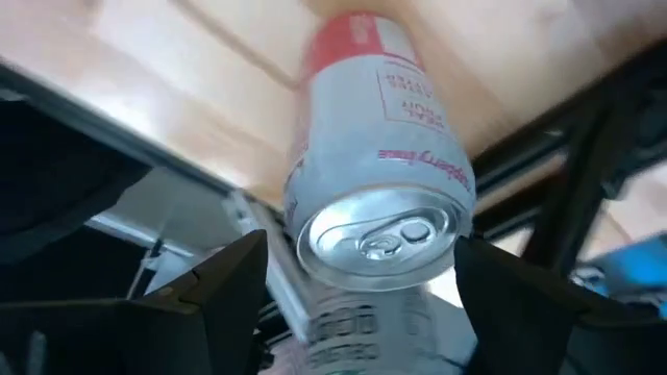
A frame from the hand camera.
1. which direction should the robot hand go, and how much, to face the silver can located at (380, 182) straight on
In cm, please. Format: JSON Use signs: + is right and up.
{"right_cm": 0.1, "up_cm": 2.5}
